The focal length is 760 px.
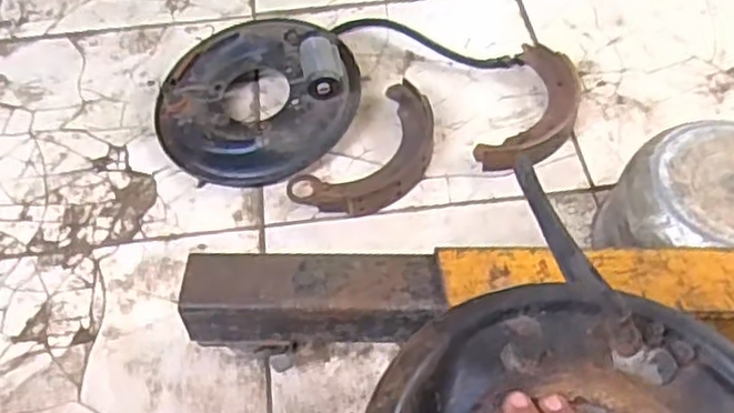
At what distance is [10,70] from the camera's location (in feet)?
3.507

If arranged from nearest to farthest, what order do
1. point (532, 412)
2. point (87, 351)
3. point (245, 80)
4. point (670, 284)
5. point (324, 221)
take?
1. point (532, 412)
2. point (670, 284)
3. point (87, 351)
4. point (324, 221)
5. point (245, 80)

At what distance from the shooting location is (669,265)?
65.9cm

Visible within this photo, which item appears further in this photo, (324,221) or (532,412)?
(324,221)

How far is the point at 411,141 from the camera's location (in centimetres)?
94.5

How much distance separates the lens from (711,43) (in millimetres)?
1058

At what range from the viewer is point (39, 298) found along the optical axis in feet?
2.797

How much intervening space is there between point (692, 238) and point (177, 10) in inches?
31.12

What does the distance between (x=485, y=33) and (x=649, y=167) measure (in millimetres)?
387

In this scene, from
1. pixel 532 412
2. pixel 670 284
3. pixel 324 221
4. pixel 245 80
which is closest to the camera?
pixel 532 412

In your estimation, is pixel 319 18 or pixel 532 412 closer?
pixel 532 412

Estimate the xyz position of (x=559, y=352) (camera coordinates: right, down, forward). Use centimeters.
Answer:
(11.8, 8.9, 46.5)

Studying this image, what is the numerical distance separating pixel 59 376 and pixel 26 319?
0.296 ft

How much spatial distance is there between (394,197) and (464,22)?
347mm

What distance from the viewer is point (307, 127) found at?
940 millimetres

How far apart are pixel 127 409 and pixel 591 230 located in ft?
1.800

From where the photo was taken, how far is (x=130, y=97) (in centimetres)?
102.8

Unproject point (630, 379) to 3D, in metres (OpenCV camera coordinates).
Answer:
(0.159, 0.104, 0.460)

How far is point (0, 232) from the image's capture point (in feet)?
2.980

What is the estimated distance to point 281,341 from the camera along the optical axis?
689mm

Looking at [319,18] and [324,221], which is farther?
[319,18]

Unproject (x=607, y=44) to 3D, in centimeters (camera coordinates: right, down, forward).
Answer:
(33.8, -22.6, 107.2)

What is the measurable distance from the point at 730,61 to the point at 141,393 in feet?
2.840
